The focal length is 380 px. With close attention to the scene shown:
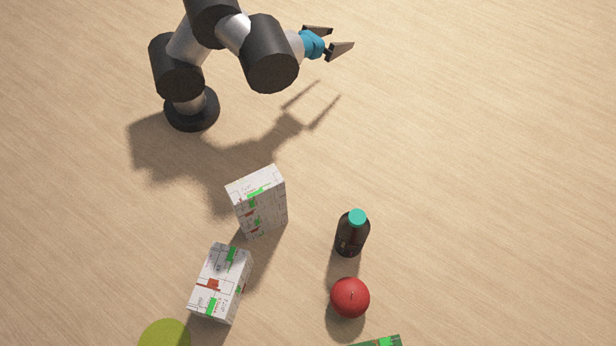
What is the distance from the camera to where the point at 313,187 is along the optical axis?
2.661 ft

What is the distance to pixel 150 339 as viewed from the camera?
65.8 centimetres

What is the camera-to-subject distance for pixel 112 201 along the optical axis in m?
0.789

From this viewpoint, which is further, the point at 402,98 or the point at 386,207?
the point at 402,98

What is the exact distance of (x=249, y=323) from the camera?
0.677 metres

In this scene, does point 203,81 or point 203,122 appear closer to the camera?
point 203,81

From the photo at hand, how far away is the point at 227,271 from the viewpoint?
0.647m

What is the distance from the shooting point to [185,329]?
26.25 inches

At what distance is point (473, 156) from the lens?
85.5 cm

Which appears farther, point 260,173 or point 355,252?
point 355,252

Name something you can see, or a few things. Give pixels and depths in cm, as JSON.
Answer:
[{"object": "bottle", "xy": [351, 233], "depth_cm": 64.1}, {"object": "box", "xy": [259, 201], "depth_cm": 62.7}]

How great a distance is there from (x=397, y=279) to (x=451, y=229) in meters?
0.159

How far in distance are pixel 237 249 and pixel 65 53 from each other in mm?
760

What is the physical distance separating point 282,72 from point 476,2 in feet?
2.557

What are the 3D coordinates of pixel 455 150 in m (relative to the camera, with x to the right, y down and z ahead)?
(0.338, -0.051, 0.862)

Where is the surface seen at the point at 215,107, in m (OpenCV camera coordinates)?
(-0.214, -0.152, 0.871)

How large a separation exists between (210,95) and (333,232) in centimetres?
43.2

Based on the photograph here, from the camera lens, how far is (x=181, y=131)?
0.873 metres
